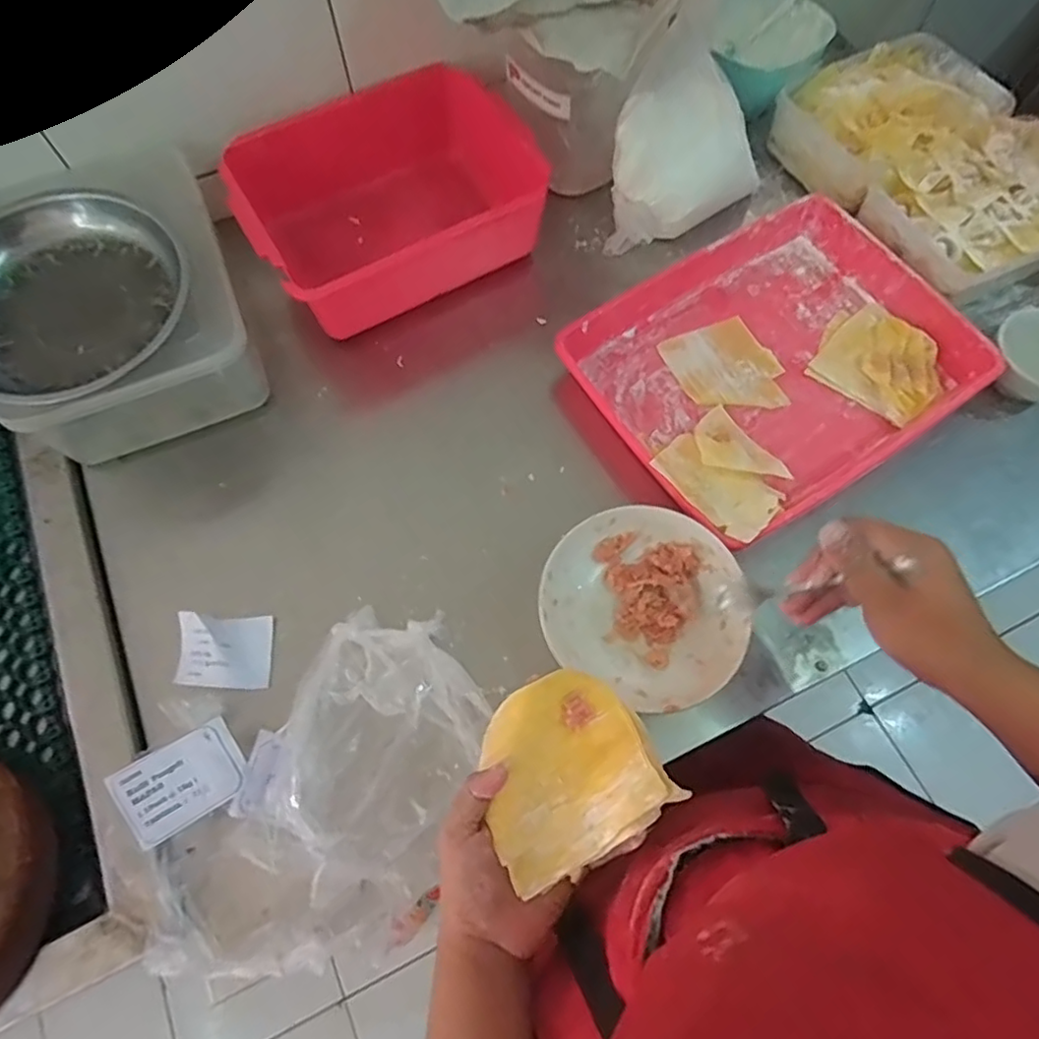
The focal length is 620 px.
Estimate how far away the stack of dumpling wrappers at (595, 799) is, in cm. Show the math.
Endpoints: (487, 824), (647, 735)
Physical span ≈ 12.4 cm
Apparent span = √((647 - 487)² + (824 - 735)²) = 183 px
Distance from the camera = focal length × physical span / apparent span = 620 × 12.4 / 183 = 42.0 cm
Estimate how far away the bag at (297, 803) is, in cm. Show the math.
Endpoints: (107, 779), (465, 779)
Physical span ≈ 27.3 cm
Apparent span = 465 - 107 = 358 px
Distance from the camera = focal length × physical span / apparent span = 620 × 27.3 / 358 = 47.3 cm
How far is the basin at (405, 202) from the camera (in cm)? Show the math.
Endpoints: (256, 254), (528, 127)
Physical span ≈ 32.5 cm
Apparent span = √((528 - 256)² + (254 - 127)²) = 300 px
Distance from the camera = focal length × physical span / apparent span = 620 × 32.5 / 300 = 67.2 cm
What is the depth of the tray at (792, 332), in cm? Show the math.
Endpoints: (636, 458), (906, 264)
Physical span ≈ 33.6 cm
Apparent span = √((906 - 636)² + (458 - 264)²) = 332 px
Distance from the camera = focal length × physical span / apparent span = 620 × 33.6 / 332 = 62.7 cm
